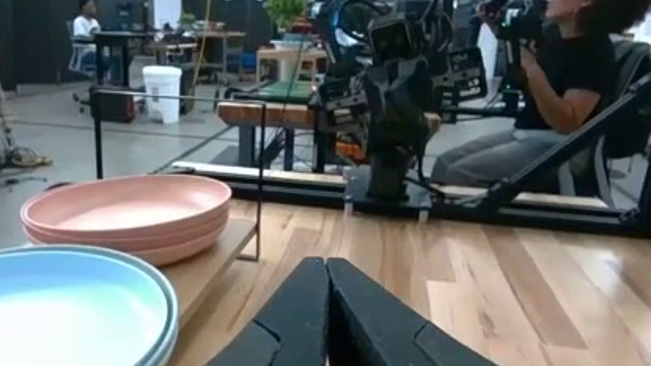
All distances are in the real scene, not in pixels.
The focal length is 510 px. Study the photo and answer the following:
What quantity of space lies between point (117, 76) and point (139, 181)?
16.315 ft

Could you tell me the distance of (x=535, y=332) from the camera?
472mm

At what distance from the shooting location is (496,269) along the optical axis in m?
0.592

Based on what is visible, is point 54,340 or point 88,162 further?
point 88,162

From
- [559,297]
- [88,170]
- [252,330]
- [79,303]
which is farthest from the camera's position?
[88,170]

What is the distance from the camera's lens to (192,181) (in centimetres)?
56.1

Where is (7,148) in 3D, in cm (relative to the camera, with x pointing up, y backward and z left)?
(26.1, -362.5, 239.1)

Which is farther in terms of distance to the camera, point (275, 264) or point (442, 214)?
point (442, 214)

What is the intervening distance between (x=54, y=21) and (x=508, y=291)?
546.0cm

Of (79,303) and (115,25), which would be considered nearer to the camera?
(79,303)

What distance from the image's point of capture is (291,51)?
7.318ft

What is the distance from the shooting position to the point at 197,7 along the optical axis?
15.771 feet

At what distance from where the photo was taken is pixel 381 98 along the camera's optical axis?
1.838ft

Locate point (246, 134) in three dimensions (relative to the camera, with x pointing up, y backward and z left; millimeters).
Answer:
(179, -1862, 295)

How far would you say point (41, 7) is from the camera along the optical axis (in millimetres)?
4751

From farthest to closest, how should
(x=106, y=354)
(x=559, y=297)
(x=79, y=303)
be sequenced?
(x=559, y=297) → (x=79, y=303) → (x=106, y=354)

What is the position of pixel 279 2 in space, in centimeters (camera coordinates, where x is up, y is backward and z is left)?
(87.0, -245.6, 22.8)

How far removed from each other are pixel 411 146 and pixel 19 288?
1.733ft

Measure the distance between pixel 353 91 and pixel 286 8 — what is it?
199.1cm

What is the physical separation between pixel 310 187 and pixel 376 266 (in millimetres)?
254

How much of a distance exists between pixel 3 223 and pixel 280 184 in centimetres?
242.7

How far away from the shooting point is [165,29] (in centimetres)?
484.6

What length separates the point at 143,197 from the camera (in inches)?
21.79
